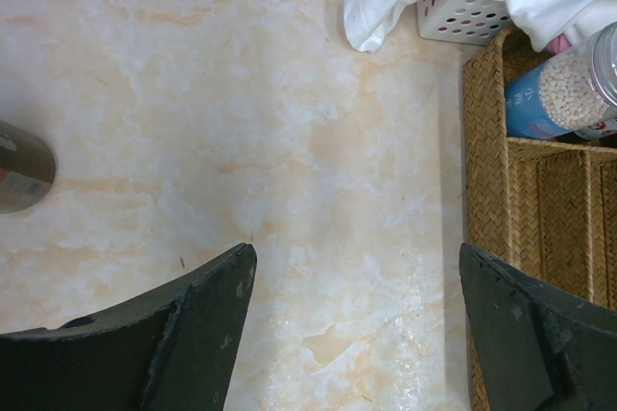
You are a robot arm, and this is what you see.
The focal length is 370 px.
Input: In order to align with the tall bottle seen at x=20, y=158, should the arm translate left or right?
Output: left
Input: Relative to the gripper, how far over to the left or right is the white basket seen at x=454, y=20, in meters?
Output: 0.088 m to the right
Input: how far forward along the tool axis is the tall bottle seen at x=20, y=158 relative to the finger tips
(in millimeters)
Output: 87 mm
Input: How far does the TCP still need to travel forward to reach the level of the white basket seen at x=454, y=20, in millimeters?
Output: 256 mm
